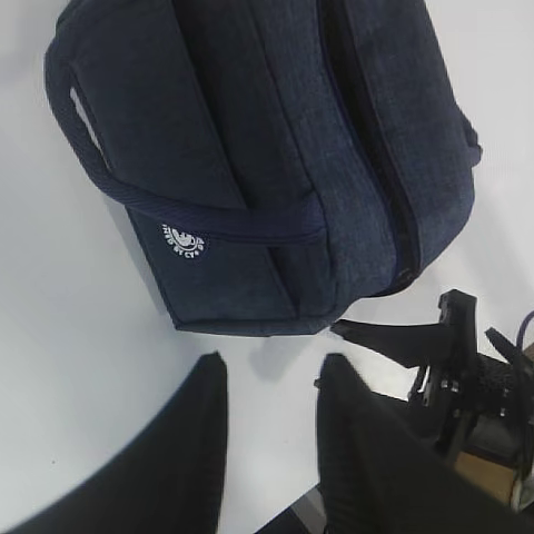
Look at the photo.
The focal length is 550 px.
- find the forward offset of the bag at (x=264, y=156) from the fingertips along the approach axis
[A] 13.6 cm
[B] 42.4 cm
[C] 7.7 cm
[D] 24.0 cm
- A
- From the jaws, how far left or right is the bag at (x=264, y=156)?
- 0.3 cm to the left.
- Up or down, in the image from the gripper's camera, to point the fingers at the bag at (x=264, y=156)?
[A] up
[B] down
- A
